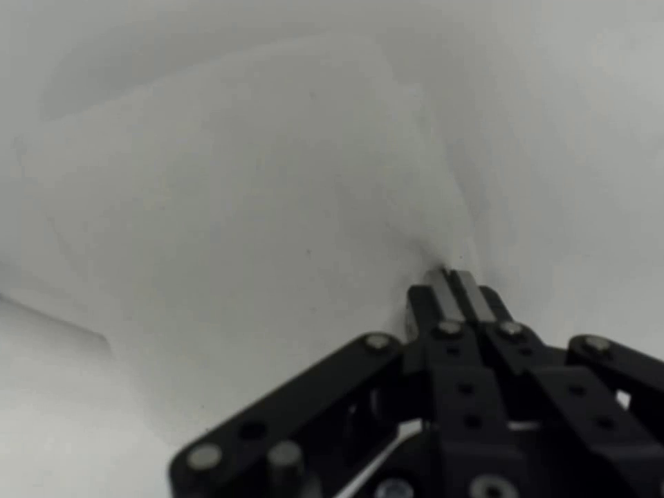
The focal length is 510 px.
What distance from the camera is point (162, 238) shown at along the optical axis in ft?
0.74

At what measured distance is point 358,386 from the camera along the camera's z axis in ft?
0.35

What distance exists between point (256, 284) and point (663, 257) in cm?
22.4

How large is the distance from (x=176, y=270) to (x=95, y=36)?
0.10 meters

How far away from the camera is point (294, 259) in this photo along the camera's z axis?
0.762 feet

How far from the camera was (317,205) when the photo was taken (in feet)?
0.74

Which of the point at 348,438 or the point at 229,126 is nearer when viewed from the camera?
the point at 348,438

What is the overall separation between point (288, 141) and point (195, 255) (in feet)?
0.21

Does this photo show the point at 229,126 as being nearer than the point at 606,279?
Yes

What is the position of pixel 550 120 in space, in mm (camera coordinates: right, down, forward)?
(108, -64, 247)

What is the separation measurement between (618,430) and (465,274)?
0.08 m

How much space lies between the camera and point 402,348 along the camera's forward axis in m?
0.12

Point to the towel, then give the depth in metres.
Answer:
(243, 228), 0.227 metres

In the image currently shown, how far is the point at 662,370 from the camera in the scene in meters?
0.11

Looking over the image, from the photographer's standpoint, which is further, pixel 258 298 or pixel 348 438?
pixel 258 298

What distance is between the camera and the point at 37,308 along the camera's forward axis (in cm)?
24.7

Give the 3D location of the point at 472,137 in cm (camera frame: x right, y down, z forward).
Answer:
(6.8, -5.4, 24.4)

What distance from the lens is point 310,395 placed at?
10.2 centimetres
